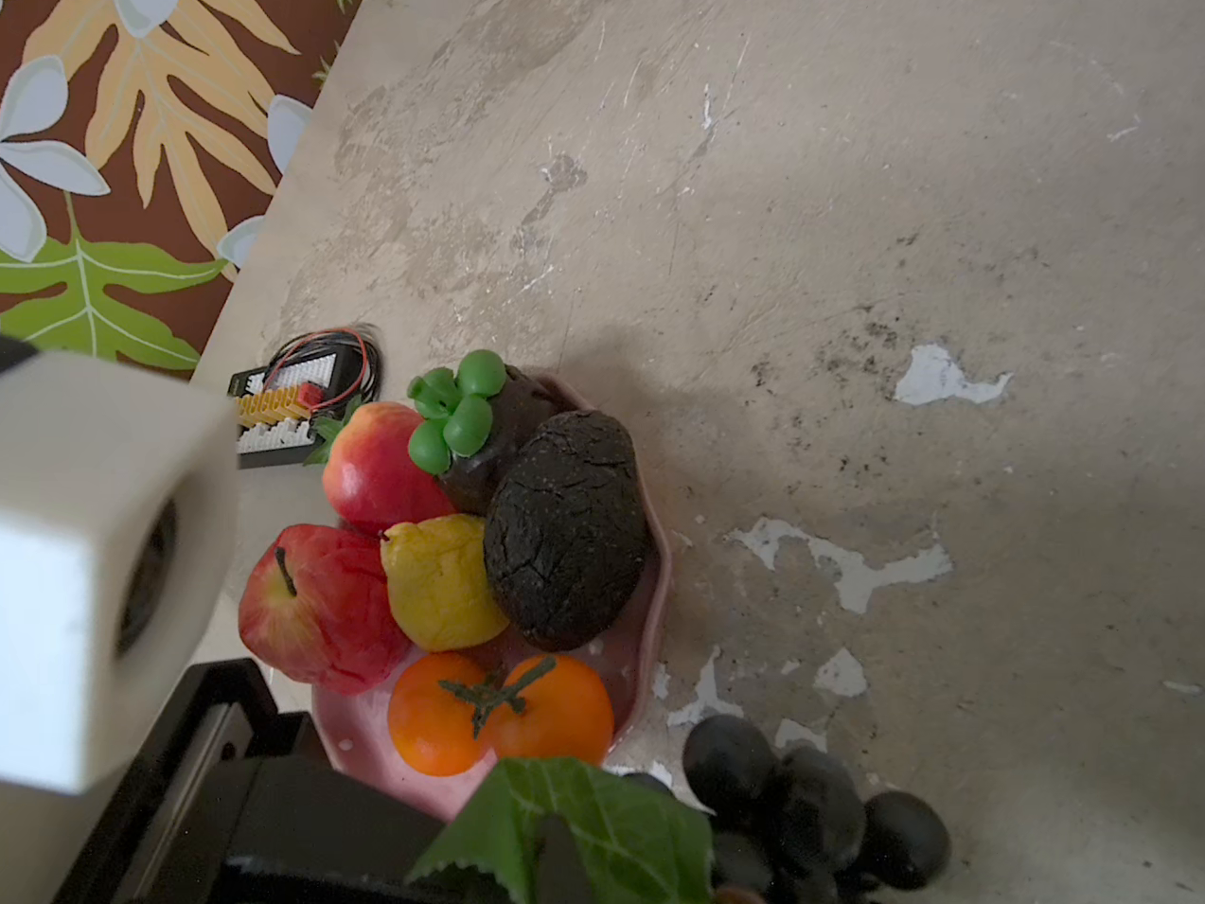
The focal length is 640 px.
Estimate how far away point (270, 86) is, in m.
0.604
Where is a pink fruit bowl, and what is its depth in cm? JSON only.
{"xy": [621, 654], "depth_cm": 24.0}
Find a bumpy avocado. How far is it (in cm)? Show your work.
Position in the image: (564, 516)
Opposite edges: (484, 546), (645, 517)
Apparent size = √((645 - 484)² + (546 - 517)²) = 164 px
Actual size ≈ 5.7 cm
Depth = focal length · actual size / apparent size = 640 · 5.7 / 164 = 22.2 cm
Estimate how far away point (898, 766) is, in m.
0.190
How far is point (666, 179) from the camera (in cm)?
30.9
